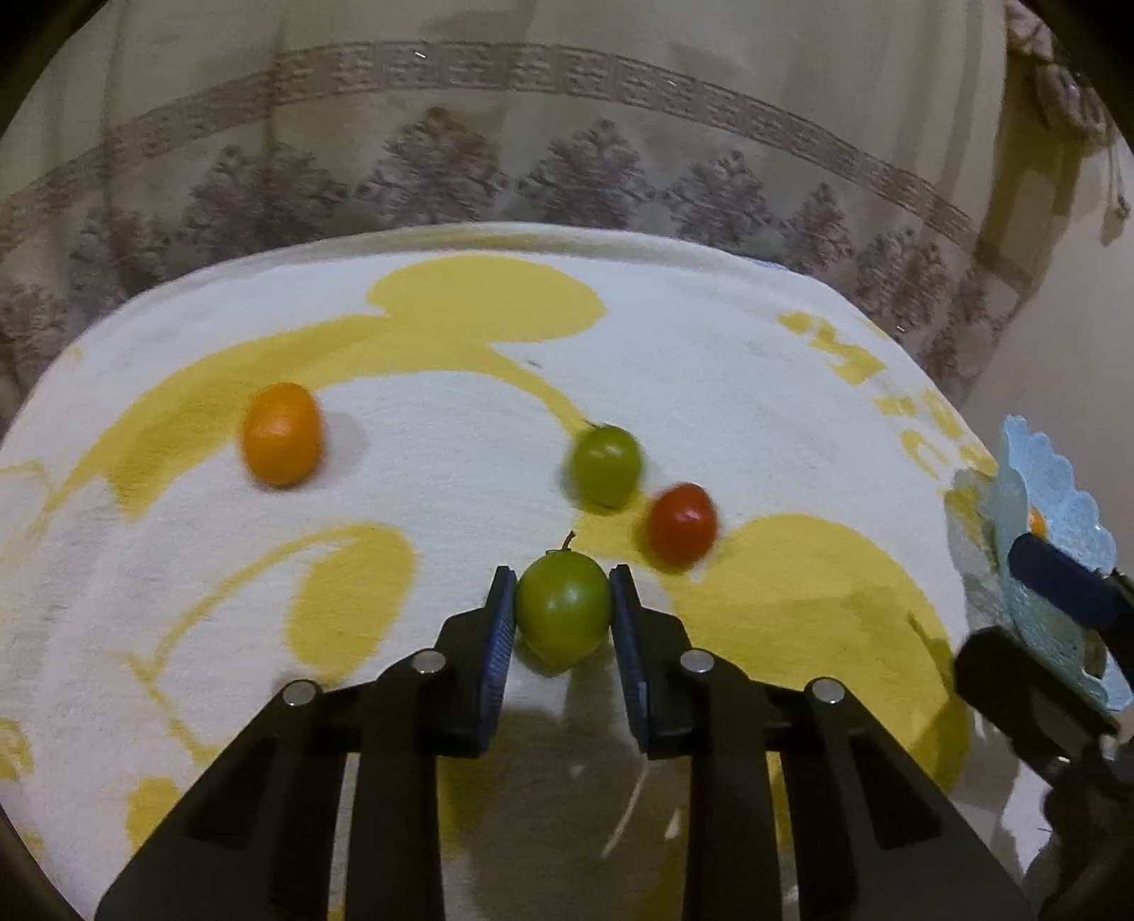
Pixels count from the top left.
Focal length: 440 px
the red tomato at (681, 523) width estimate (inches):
1.1
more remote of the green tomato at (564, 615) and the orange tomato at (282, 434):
orange tomato
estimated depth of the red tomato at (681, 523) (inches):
5.5
